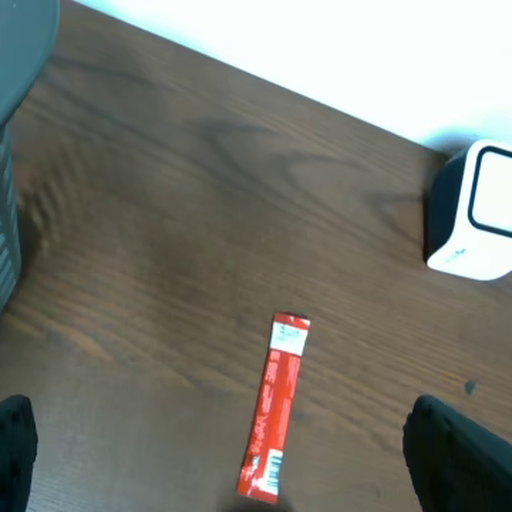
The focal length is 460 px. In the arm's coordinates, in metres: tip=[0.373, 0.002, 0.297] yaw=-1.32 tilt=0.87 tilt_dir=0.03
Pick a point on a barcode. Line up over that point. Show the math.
Barcode: at (275, 457)
Going straight down, the gripper lands at: (122, 435)
Offset right in the picture ≈ 0.127 m
Offset up in the picture ≈ -0.015 m
Picture right, in the arm's axes = (cos(yaw), sin(yaw)) = (cos(-1.32), sin(-1.32)) = (0.248, -0.969)
Picture up, in the arm's axes = (-sin(yaw), cos(yaw)) = (0.969, 0.248)
Move = offset right · picture right + offset up · picture up = 0.127 · (0.248, -0.969) + (-0.015) · (0.969, 0.248) = (0.017, -0.127) m
Goal = tip + move = (0.373, 0.002) + (0.017, -0.127) = (0.390, -0.125) m
Distance to move = √(0.017² + (-0.127)²) = 0.128 m
Lined up to begin with (within 0.02 m)? 0.128 ≥ 0.02, so no
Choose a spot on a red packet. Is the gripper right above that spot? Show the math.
Red packet: at (259, 481)
Going straight down, the gripper lands at: (122, 435)
Offset right in the picture ≈ 0.114 m
Offset up in the picture ≈ -0.034 m
Picture right, in the arm's axes = (cos(yaw), sin(yaw)) = (cos(-1.32), sin(-1.32)) = (0.248, -0.969)
Picture up, in the arm's axes = (-sin(yaw), cos(yaw)) = (0.969, 0.248)
Move = offset right · picture right + offset up · picture up = 0.114 · (0.248, -0.969) + (-0.034) · (0.969, 0.248) = (-0.005, -0.119) m
Goal = tip + move = (0.373, 0.002) + (-0.005, -0.119) = (0.368, -0.117) m
Distance to move = √((-0.005)² + (-0.119)²) = 0.119 m
Lined up (within 0.02 m)? 0.119 ≥ 0.02, so no
